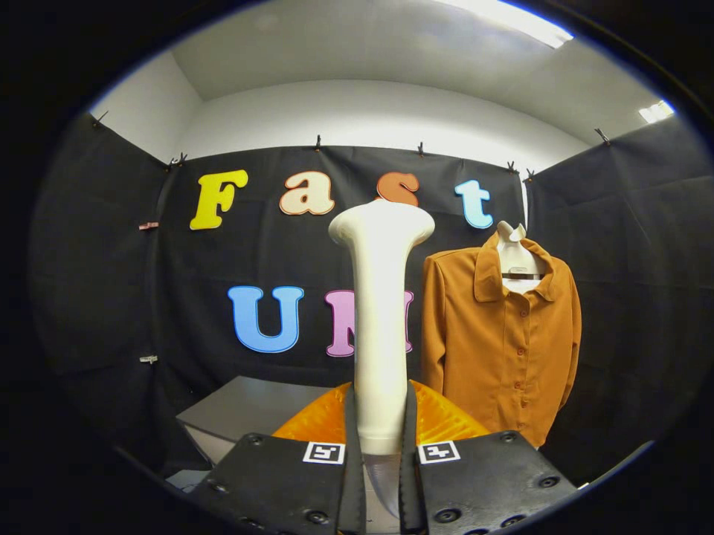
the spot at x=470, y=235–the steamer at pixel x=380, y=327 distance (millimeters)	1065
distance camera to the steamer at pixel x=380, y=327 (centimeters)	12.5
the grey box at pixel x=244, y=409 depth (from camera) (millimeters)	414
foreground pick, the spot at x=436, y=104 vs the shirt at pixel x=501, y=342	shirt at pixel x=501, y=342
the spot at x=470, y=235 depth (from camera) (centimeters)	103.5
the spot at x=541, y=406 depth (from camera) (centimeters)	37.4
